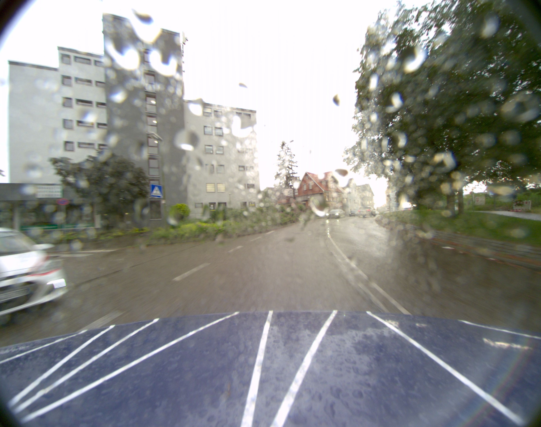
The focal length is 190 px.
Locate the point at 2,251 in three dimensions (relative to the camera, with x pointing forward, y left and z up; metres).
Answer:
(3.99, 5.66, -0.76)

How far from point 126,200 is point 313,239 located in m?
14.5

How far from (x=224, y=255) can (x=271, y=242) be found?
3244mm

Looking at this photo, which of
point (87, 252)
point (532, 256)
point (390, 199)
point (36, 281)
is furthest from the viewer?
point (390, 199)

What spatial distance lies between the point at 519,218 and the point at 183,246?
26184 millimetres

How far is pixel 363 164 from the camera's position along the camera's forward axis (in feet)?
56.9

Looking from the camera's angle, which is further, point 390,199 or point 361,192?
point 361,192

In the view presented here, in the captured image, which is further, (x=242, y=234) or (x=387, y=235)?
(x=242, y=234)

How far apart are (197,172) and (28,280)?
82.4ft

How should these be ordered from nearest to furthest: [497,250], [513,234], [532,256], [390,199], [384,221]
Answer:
1. [532,256]
2. [497,250]
3. [513,234]
4. [384,221]
5. [390,199]

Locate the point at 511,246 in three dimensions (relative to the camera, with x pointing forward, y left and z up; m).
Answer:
(5.52, -6.97, -0.91)

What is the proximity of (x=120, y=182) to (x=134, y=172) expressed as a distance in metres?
1.61

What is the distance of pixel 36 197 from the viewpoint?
52.8ft

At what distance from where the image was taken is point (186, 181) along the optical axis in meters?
25.4

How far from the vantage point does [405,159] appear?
15131 millimetres

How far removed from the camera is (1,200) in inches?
605

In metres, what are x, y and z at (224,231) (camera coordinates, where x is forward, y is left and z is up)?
(11.91, 2.96, -1.02)

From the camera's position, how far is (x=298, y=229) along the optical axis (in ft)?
50.2

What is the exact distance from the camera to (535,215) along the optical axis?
54.7 ft

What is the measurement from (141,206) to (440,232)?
19568 millimetres

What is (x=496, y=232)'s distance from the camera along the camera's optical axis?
7.11 metres

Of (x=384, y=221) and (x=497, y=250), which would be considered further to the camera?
(x=384, y=221)

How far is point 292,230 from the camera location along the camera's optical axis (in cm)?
1482
